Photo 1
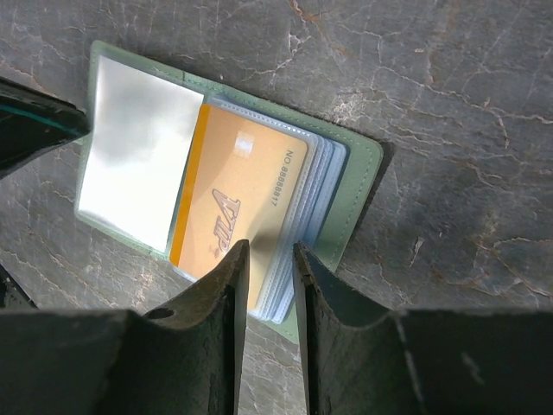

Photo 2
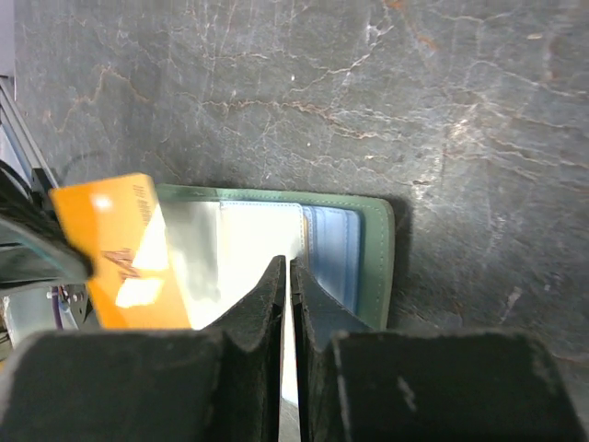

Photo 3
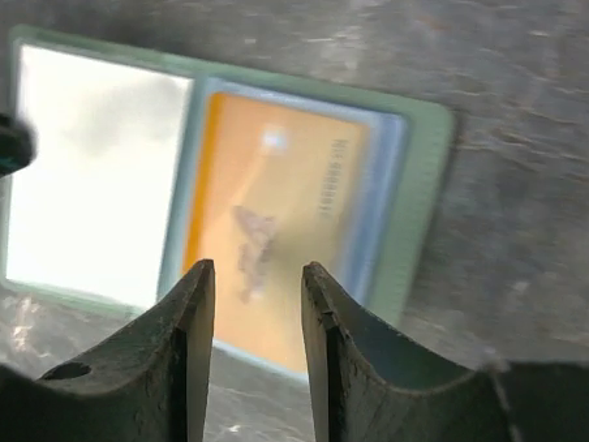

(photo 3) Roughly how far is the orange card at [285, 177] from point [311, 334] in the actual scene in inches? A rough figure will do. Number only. 2
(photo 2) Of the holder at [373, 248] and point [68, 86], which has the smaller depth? holder at [373, 248]
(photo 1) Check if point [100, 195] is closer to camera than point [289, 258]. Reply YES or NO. NO
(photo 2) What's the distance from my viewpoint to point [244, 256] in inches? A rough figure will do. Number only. 7
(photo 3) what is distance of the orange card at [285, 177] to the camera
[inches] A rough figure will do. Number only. 6
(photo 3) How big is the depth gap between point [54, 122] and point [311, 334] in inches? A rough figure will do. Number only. 2
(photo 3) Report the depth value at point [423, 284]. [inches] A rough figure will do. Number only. 7
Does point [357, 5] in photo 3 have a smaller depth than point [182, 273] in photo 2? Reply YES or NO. YES
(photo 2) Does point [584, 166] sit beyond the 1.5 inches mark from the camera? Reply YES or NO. YES
